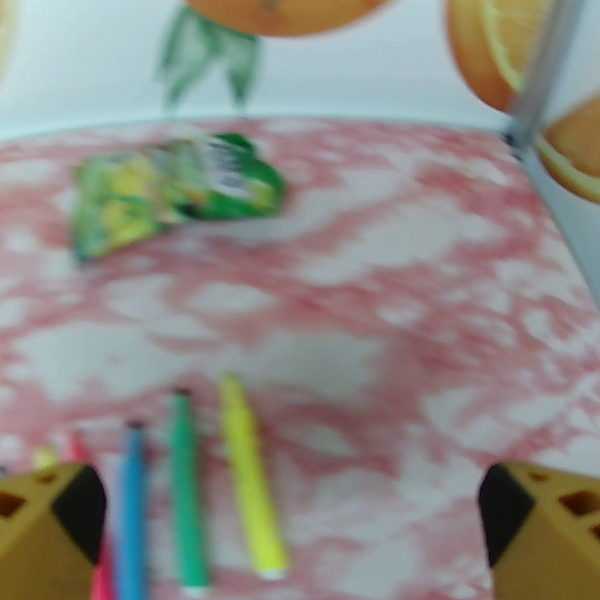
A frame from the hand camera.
Current distance from fingertips to the yellow marker @ column 268, row 551, in millimetres? -> around 127 millimeters
Shift needed to aim at the green pen @ column 189, row 525, excluding any forward motion, in millimetres? -> 54 millimeters left and 110 millimeters down
Along the line the hand is pointing, how far ahead of the fingertips does the green pen @ column 189, row 525 lie, in millimetres? -> around 58 millimeters
